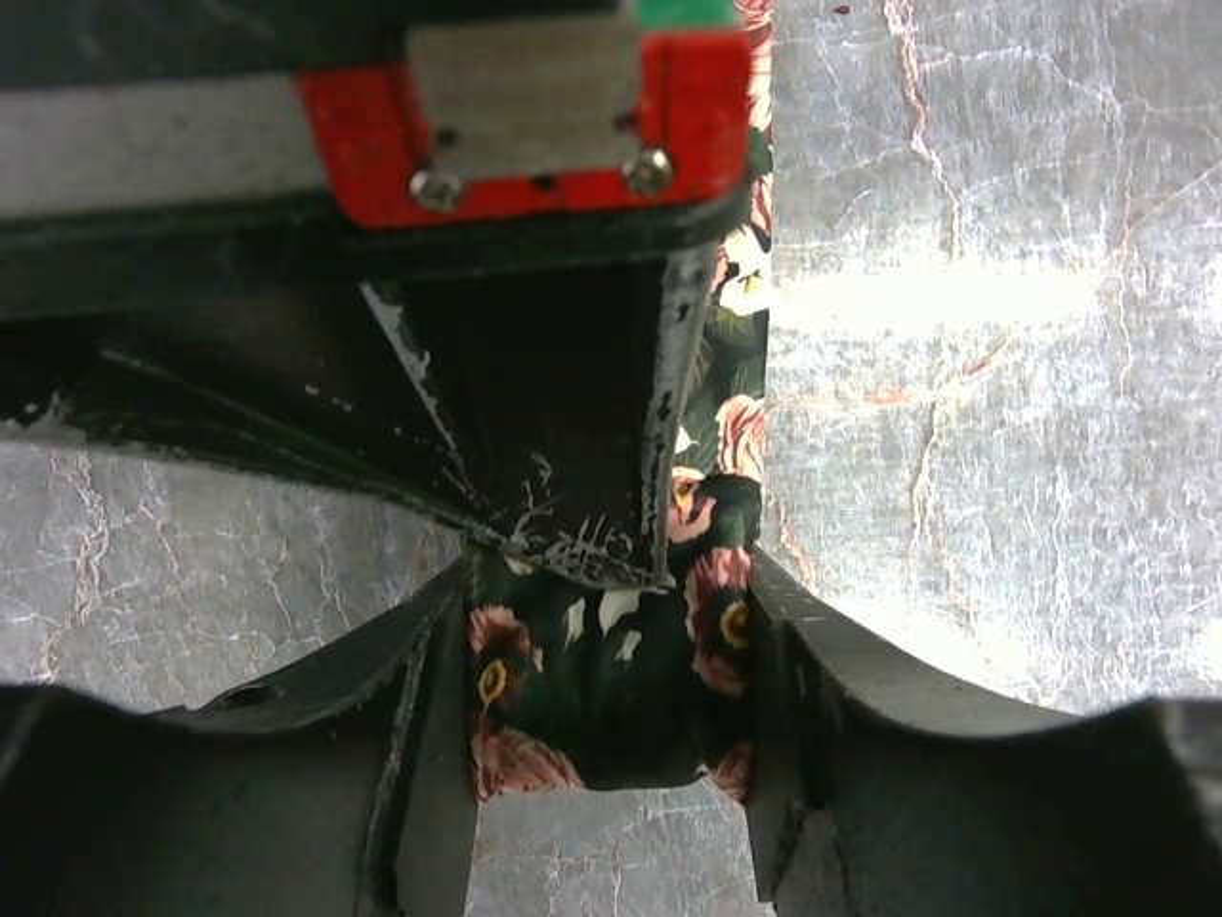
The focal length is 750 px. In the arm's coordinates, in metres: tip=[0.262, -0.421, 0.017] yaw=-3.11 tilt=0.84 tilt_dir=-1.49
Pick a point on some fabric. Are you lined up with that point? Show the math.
Fabric: at (604, 688)
Where the gripper would land if lowered vertically: (613, 554)
Error right in the picture ≈ 0.001 m
Error up in the picture ≈ -0.013 m
Picture right, in the arm's axes = (cos(yaw), sin(yaw)) = (cos(-3.11), sin(-3.11)) = (-1.000, -0.032)
Picture up, in the arm's axes = (-sin(yaw), cos(yaw)) = (0.032, -1.000)
Move = error right * picture right + error up * picture up = 0.001 * (-1.000, -0.032) + (-0.013) * (0.032, -1.000) = (-0.001, 0.013) m
Target = tip + move = (0.262, -0.421) + (-0.001, 0.013) = (0.261, -0.408) m
Length of the move = sqrt((-0.001)^2 + 0.013^2) = 0.013 m
Lined up (within 0.02 m)? 0.013 < 0.02, so yes
